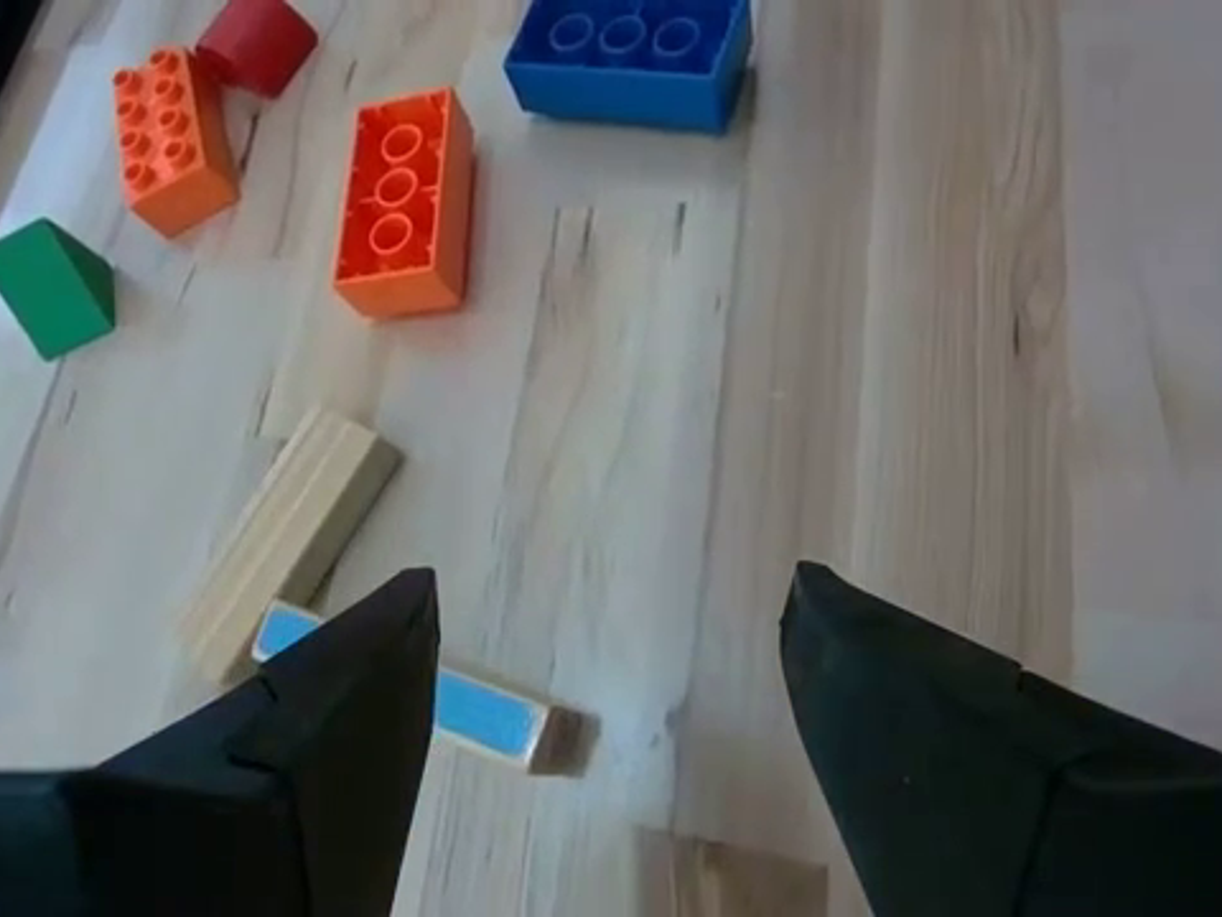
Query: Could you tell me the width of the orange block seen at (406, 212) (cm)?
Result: 3.7 cm
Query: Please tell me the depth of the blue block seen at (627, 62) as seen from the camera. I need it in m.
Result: 0.230 m
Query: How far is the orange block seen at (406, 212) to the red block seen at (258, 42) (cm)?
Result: 11.4 cm
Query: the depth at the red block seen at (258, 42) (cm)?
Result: 29.1 cm
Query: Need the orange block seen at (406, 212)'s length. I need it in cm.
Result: 6.8 cm
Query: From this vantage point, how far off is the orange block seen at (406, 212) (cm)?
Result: 23.5 cm
